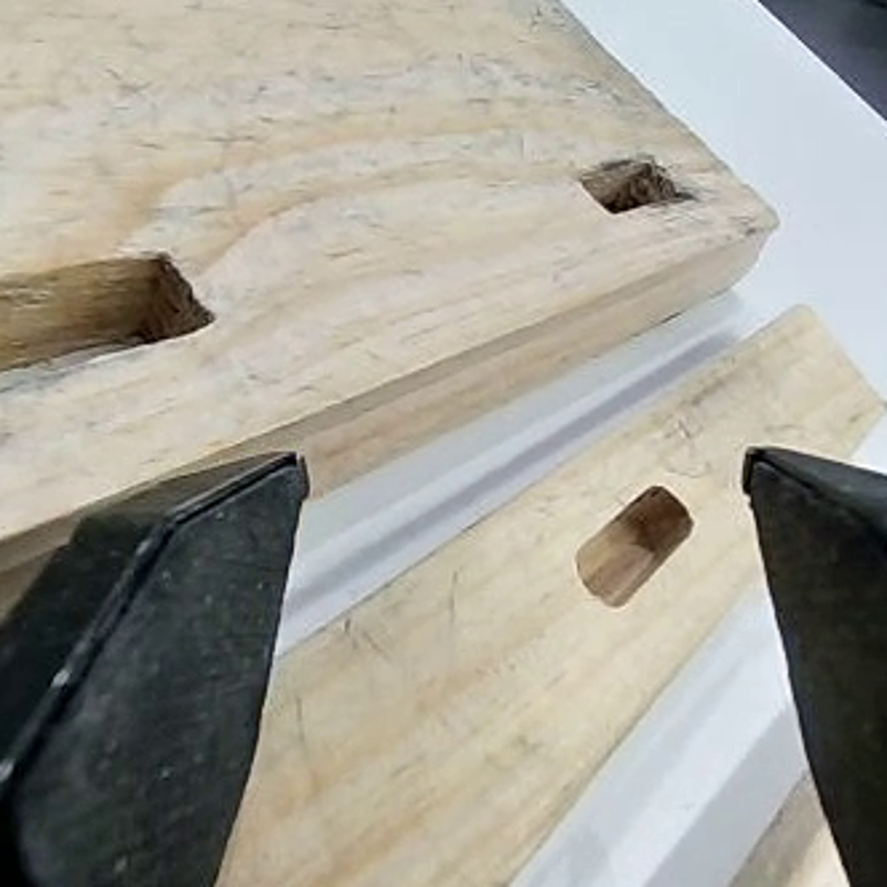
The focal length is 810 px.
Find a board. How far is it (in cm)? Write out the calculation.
Location: (436, 728)
Endpoints: (399, 581), (608, 752)
Apparent span = √((608 − 399)² + (752 − 581)²) = 270 px
Physical span ≈ 3.7 cm
Distance from the camera = focal length × physical span / apparent span = 810 × 3.7 / 270 = 11.1 cm
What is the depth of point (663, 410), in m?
0.159
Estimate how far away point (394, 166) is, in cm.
15.0
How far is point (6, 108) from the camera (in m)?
0.113
